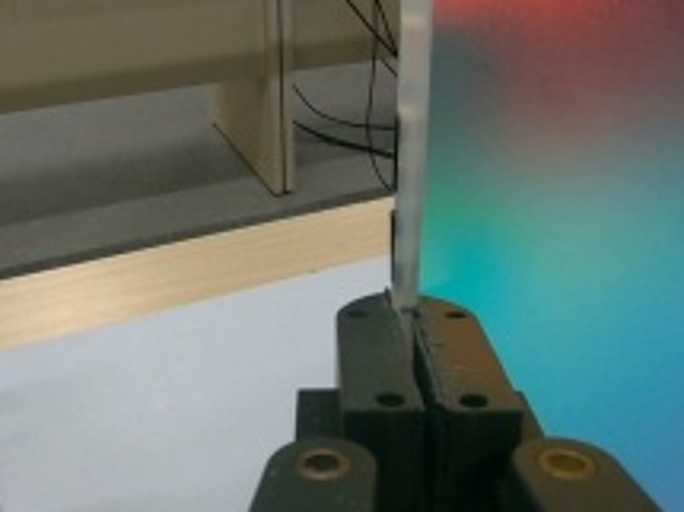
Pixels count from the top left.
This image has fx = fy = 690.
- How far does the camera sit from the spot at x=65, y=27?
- 152.5 centimeters
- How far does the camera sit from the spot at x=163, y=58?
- 166.3 centimeters
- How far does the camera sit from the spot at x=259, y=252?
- 46.9 centimeters
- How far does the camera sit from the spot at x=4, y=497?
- 27.6 centimeters
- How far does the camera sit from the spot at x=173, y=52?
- 166.4 centimeters
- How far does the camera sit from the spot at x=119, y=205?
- 189.0 centimeters
